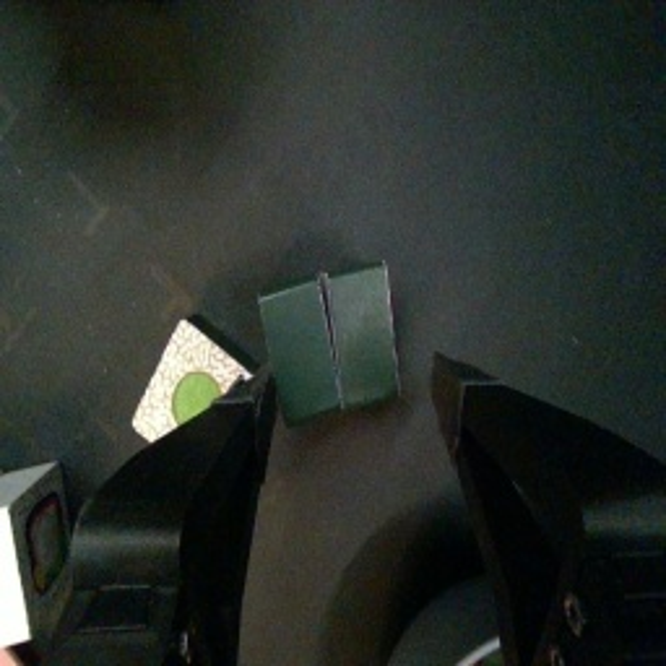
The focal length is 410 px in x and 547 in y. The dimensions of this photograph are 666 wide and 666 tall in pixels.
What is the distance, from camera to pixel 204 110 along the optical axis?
0.581 ft

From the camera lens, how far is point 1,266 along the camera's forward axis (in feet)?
0.576

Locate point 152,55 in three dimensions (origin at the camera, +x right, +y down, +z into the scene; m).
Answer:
(-0.079, -0.089, 0.174)

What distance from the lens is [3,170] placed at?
0.173 m

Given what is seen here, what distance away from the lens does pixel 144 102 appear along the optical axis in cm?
17.5

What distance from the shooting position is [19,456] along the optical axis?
0.181m

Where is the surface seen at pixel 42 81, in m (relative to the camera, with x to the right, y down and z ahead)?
(-0.124, -0.079, 0.172)

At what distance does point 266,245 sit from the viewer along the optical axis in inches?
7.17

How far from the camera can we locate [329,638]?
0.196 metres

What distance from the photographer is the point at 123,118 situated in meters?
0.175

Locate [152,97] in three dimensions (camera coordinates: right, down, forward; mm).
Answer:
(-79, -76, 175)

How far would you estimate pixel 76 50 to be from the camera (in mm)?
172
